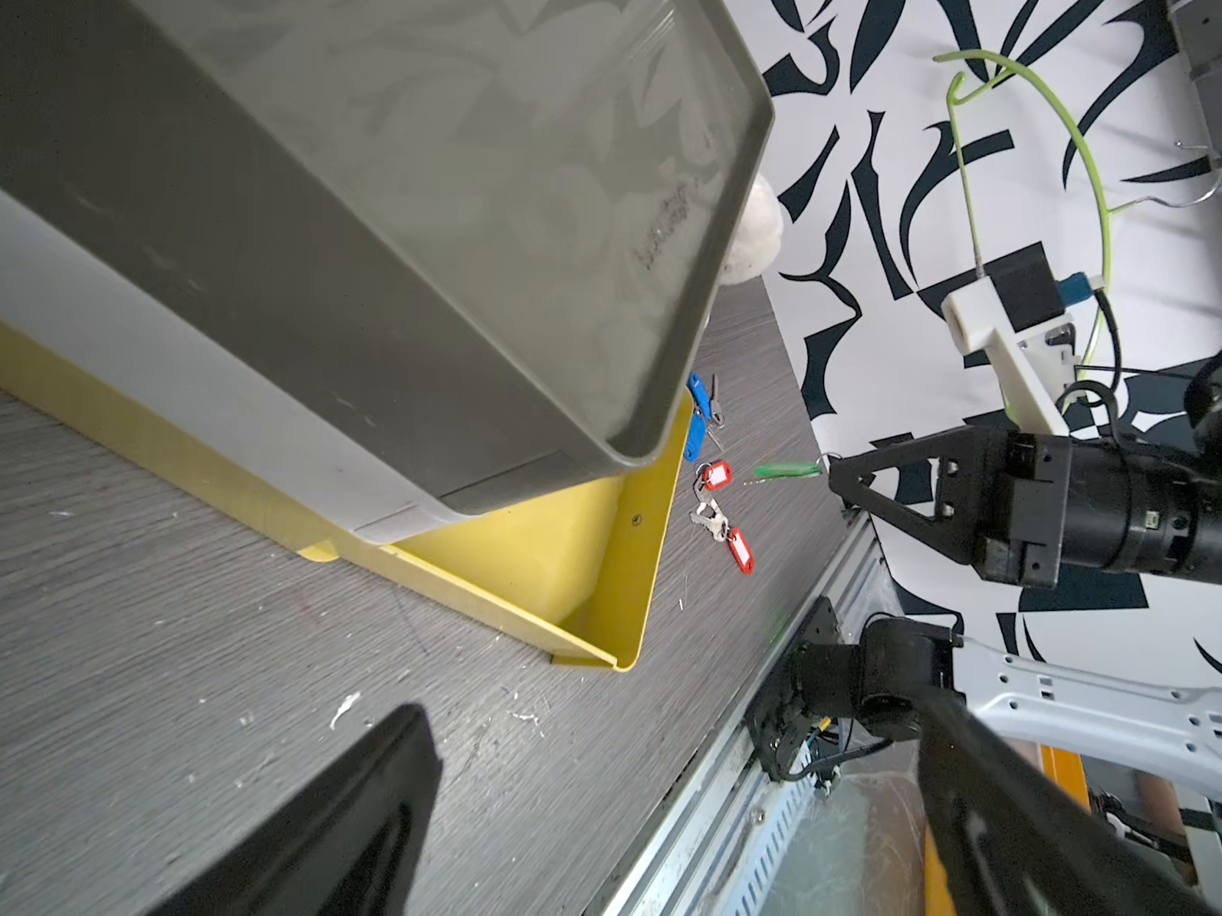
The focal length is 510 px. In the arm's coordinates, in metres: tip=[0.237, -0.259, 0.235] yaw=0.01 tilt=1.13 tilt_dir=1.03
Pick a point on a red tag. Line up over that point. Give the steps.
Red tag: at (733, 538)
Spot straight below the gripper: (305, 705)
Error right in the image: about 0.332 m
Error up in the image: about 0.129 m
Image right, in the arm's axes = (cos(yaw), sin(yaw)) = (cos(0.01), sin(0.01)) = (1.000, 0.010)
Image up, in the arm's axes = (-sin(yaw), cos(yaw)) = (-0.010, 1.000)
Move = error right * image right + error up * image up = 0.332 * (1.000, 0.010) + 0.129 * (-0.010, 1.000) = (0.331, 0.132) m
Goal = tip + move = (0.237, -0.259) + (0.331, 0.132) = (0.568, -0.127) m
Distance to move = sqrt(0.331^2 + 0.132^2) = 0.356 m
Lined up before moving (within 0.02 m)? 0.356 >= 0.02, so no
